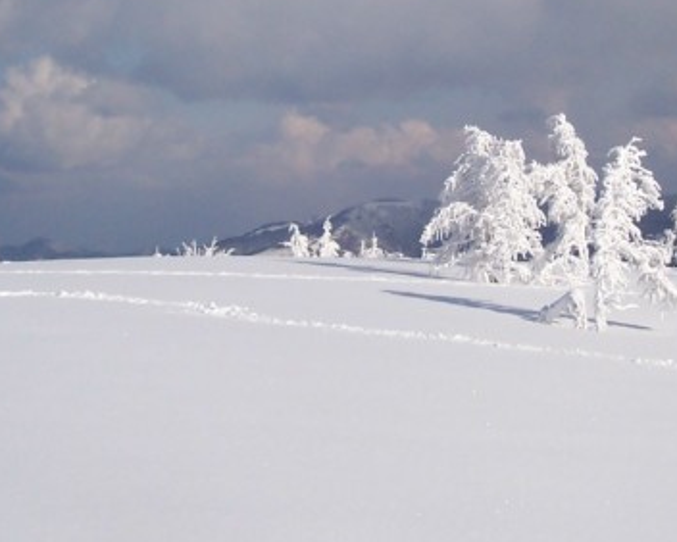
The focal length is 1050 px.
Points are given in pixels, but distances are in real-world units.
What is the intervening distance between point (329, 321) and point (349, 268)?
54.5 feet

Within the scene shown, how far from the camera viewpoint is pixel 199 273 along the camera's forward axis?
31.4 meters

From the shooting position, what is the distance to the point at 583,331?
2141cm

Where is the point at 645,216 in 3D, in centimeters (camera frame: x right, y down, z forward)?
(647, -113, 2173)

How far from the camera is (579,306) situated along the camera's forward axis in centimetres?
2152

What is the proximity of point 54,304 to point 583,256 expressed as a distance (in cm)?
1121

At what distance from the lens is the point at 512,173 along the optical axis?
30.8 metres

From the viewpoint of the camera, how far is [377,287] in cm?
2886

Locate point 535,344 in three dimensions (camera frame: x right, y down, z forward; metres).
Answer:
(3.55, 1.34, 18.87)

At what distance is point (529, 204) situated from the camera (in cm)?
3113

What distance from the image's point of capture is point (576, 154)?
83.9 feet

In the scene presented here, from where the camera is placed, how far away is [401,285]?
29920mm

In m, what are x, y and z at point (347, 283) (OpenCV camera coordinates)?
(0.26, 0.34, 29.67)

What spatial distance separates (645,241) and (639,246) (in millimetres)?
214

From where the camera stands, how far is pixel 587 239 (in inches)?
917
